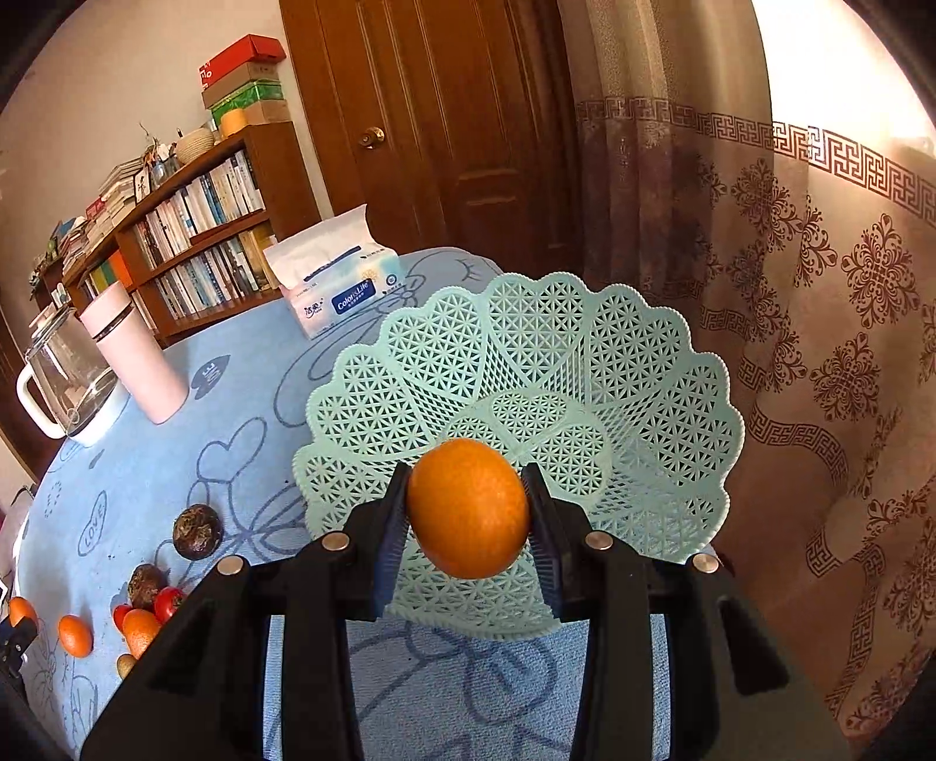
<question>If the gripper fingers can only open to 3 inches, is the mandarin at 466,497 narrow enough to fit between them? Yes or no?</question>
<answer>Yes</answer>
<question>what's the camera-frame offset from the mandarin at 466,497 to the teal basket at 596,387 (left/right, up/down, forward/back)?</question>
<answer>3.3 inches right / 1.1 inches up / 4.9 inches forward</answer>
